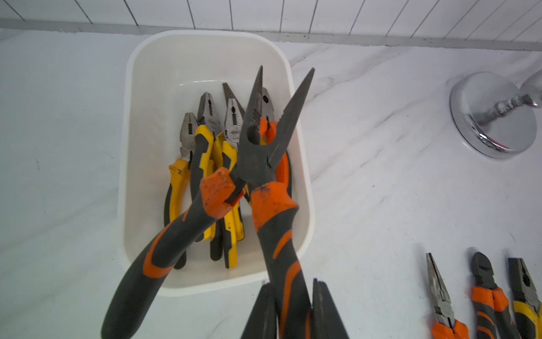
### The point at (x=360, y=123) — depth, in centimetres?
30.5 cm

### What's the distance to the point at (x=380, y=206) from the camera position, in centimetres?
27.1 cm

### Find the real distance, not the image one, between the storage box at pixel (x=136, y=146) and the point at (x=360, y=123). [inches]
11.0 in

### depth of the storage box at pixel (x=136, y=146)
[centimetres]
21.1 cm

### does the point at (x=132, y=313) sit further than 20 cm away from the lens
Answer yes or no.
no

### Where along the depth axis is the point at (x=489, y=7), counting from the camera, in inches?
13.6 in

